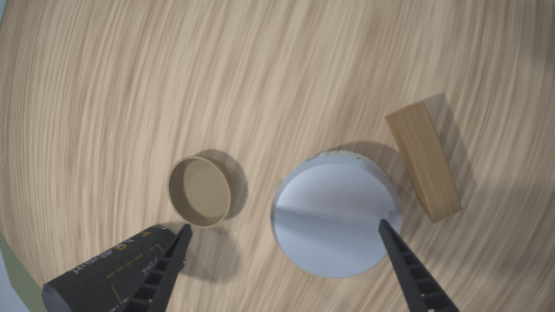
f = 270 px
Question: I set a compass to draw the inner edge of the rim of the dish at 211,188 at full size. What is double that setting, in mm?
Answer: 56

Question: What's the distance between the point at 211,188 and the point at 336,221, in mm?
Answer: 108

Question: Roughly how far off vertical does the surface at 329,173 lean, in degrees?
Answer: 90

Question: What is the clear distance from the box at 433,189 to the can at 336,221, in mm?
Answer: 14

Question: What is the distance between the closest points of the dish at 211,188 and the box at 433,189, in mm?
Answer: 120

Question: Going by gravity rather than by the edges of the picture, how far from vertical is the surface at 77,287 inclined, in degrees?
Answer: 0

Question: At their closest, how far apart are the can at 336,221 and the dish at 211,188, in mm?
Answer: 35

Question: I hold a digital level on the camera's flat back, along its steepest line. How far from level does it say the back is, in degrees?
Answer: 17

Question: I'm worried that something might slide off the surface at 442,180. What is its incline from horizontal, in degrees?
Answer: 0

